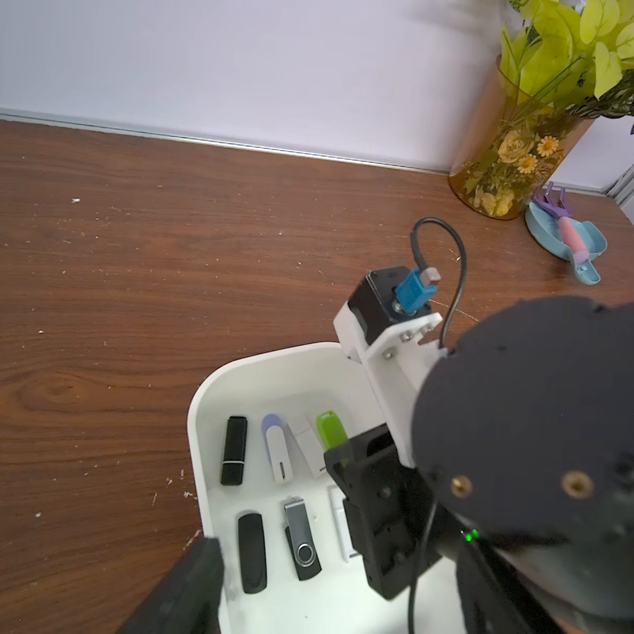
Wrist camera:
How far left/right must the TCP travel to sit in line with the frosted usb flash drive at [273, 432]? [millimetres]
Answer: left by 62 mm
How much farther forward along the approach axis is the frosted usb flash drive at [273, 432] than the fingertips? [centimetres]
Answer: roughly 18.8 cm
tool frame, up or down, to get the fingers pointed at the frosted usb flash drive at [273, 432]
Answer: down
